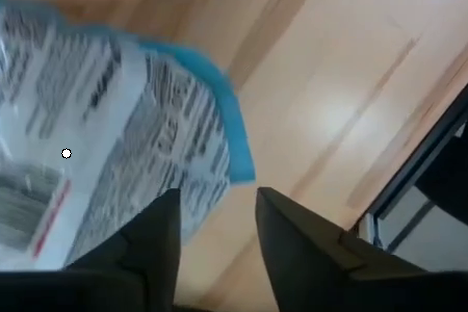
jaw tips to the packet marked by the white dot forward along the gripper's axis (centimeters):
0.5
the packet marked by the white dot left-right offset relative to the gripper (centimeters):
5.1 left
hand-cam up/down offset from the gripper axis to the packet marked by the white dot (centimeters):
1.6 up
